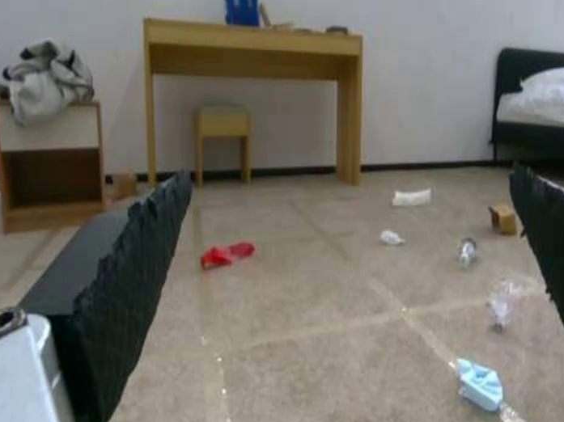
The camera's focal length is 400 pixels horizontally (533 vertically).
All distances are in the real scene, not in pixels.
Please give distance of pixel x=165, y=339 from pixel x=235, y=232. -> 81.1 cm
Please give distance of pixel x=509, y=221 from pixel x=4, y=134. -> 223.2 cm
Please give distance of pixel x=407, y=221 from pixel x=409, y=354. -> 108.3 cm
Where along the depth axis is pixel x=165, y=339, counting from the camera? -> 104.9 cm
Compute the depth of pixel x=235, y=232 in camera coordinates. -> 183.6 cm
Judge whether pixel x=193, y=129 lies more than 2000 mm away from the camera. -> yes
